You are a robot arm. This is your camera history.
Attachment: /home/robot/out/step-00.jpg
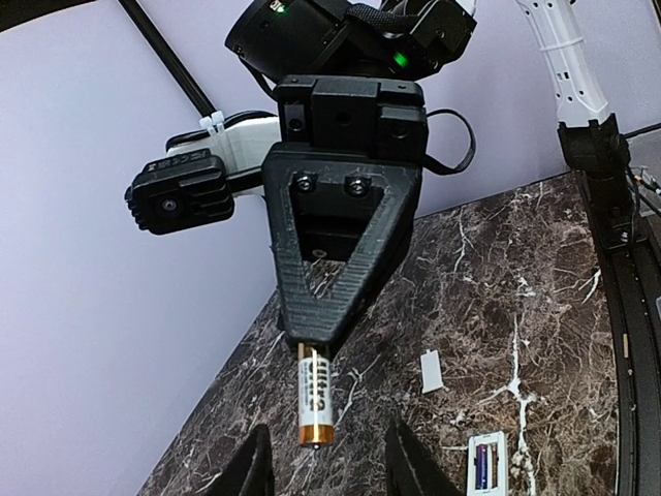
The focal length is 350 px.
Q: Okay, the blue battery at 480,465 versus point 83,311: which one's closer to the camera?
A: blue battery at 480,465
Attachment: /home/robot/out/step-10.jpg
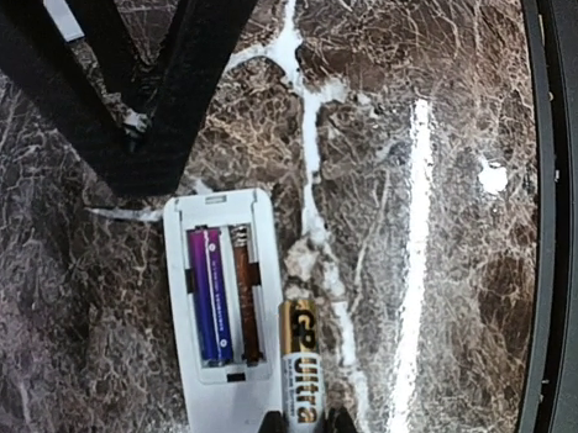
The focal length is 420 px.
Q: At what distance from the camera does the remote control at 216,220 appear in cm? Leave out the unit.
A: 13.4
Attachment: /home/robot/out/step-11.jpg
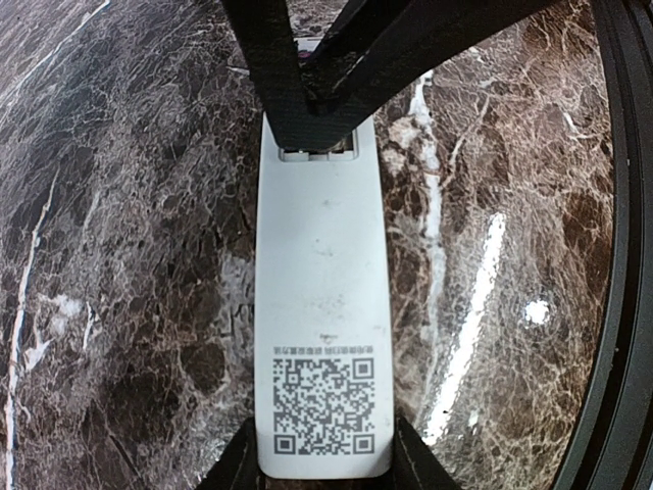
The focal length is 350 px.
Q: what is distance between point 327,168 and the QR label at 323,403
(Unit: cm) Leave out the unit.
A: 6.3
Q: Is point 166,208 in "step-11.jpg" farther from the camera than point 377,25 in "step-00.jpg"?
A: no
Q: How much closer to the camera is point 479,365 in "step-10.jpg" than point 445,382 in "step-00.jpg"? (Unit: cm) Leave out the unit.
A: 23.2
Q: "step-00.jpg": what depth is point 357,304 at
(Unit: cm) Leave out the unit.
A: 11.6
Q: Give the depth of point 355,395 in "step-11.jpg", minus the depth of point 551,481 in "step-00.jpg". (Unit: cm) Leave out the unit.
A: -13.5
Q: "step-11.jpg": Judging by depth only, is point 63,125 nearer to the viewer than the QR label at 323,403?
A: no
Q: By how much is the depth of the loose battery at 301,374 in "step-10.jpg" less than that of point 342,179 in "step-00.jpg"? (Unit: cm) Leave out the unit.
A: 4.4
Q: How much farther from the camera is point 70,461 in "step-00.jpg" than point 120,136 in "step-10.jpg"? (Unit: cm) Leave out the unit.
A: 37.3
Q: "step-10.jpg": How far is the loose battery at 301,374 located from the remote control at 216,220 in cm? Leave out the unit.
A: 6.0
